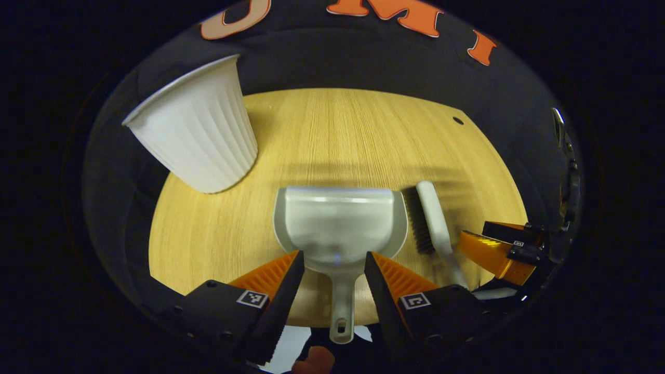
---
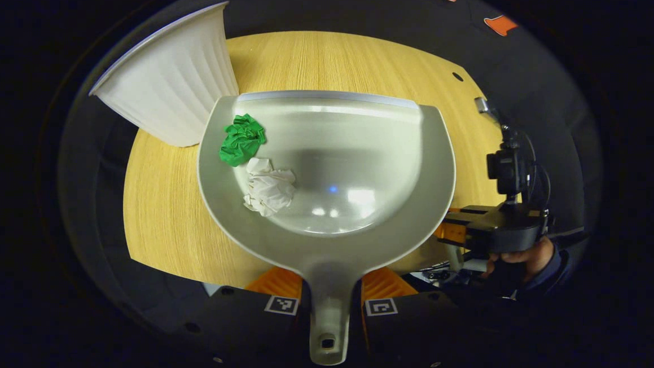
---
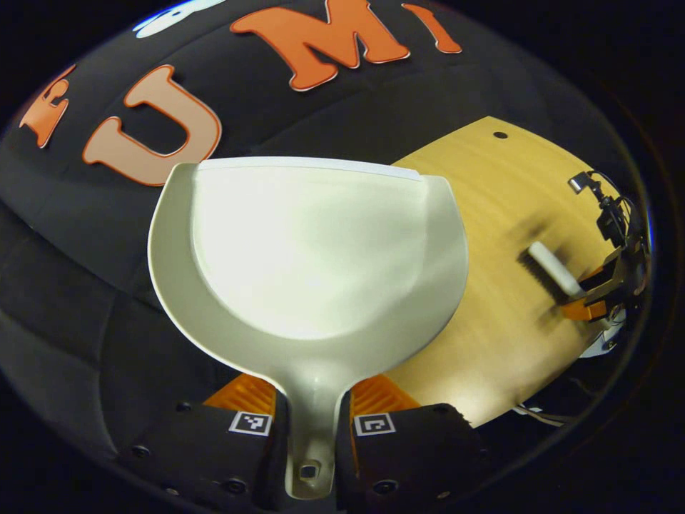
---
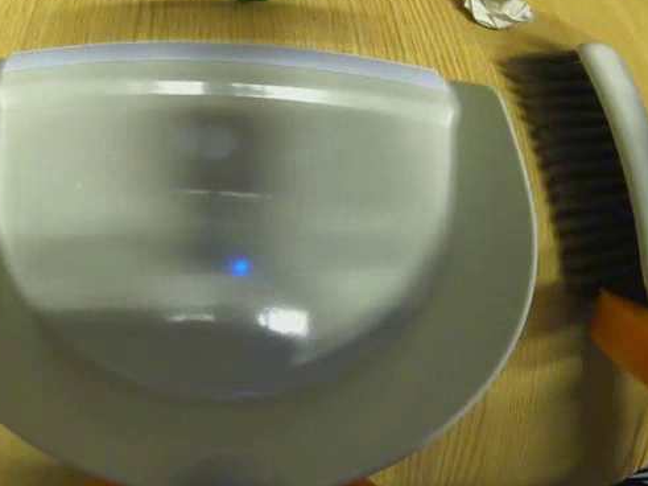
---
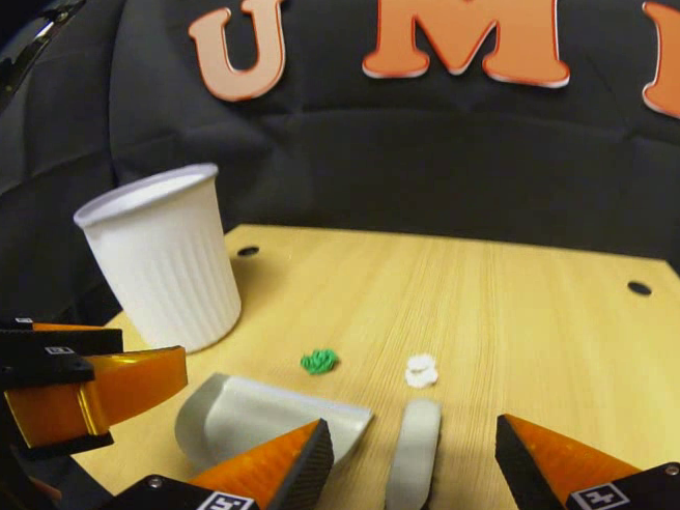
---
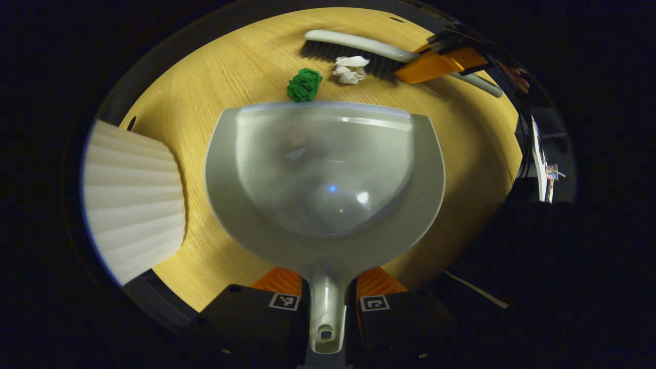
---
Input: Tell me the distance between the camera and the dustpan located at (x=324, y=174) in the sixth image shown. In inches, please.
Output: 5.7 in
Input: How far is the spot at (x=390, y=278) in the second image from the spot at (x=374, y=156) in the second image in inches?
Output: 4.3 in
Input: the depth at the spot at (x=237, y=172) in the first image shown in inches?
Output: 8.3 in
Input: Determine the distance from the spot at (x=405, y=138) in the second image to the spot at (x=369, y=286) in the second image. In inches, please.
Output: 5.4 in
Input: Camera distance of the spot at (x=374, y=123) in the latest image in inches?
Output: 5.5 in
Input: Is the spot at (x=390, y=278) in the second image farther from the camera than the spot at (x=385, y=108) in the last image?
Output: no
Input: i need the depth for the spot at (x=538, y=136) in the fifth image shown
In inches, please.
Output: 17.2 in
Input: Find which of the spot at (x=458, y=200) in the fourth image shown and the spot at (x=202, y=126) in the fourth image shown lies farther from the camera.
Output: the spot at (x=458, y=200) in the fourth image shown
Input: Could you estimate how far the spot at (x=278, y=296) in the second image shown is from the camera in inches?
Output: 3.0 in
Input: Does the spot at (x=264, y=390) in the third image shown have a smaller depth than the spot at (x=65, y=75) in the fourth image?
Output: yes
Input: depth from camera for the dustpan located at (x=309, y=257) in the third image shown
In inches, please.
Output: 5.5 in
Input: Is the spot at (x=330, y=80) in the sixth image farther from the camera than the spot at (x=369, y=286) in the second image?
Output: yes
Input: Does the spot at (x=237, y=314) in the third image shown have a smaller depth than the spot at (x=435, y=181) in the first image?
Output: yes
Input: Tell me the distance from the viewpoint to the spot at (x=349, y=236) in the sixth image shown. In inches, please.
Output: 5.5 in
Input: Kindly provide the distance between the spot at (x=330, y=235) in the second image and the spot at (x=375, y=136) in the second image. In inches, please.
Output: 4.0 in
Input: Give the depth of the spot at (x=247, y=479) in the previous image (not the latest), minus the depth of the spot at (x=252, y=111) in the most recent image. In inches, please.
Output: -1.7 in
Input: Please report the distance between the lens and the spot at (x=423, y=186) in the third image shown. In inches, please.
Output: 6.0 in
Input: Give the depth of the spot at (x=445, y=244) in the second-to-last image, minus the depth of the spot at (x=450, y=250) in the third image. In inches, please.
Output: 18.8 in
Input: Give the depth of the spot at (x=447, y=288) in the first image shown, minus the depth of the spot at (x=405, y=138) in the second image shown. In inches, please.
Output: -3.2 in
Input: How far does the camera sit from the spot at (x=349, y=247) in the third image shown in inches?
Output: 5.7 in
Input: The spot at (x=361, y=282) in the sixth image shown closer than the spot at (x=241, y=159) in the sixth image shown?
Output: yes
